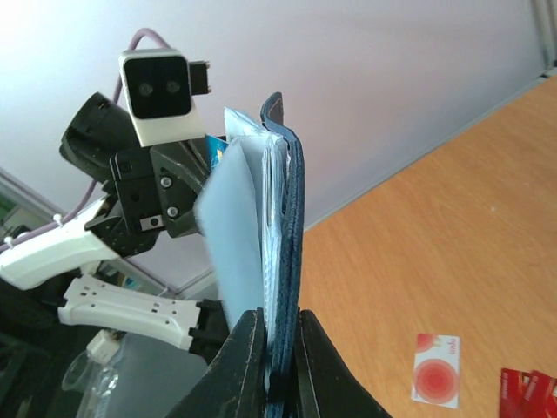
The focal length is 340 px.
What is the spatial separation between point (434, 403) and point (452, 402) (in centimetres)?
2.1

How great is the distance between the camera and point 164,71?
0.749ft

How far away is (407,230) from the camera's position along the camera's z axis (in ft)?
1.955

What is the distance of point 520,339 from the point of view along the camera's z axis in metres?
0.394

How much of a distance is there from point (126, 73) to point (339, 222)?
0.563 metres

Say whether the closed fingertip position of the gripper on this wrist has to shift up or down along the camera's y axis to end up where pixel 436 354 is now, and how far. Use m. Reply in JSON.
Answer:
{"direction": "down", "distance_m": 0.158}

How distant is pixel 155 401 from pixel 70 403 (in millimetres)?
2379

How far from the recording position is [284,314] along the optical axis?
0.082m

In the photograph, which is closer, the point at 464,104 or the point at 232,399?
the point at 232,399

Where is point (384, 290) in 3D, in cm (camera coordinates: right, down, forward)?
(17.4, 13.4, 54.7)

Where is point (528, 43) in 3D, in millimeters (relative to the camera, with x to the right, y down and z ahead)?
(489, -316, 656)

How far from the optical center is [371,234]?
643 millimetres

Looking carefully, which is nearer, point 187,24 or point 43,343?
point 187,24

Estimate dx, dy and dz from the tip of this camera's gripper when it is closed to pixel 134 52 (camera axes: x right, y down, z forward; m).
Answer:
(-0.092, -0.134, 0.125)

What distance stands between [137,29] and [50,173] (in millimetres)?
353

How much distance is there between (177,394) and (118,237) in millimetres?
464

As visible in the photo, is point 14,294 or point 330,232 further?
point 330,232

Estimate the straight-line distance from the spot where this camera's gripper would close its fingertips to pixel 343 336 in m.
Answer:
0.487

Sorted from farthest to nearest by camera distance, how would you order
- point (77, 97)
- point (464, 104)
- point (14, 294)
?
point (464, 104) → point (77, 97) → point (14, 294)

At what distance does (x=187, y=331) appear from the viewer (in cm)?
51.0

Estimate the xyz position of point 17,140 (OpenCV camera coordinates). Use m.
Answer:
(-0.499, -0.127, 0.654)

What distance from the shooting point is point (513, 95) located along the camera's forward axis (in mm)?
672

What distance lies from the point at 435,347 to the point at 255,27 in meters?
0.572

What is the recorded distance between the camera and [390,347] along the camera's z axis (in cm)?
48.2

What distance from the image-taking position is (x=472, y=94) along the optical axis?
0.702 m

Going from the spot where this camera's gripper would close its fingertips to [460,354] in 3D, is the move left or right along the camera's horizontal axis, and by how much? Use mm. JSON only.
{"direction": "right", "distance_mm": 229}

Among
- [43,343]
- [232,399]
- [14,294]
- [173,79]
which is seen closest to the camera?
[232,399]
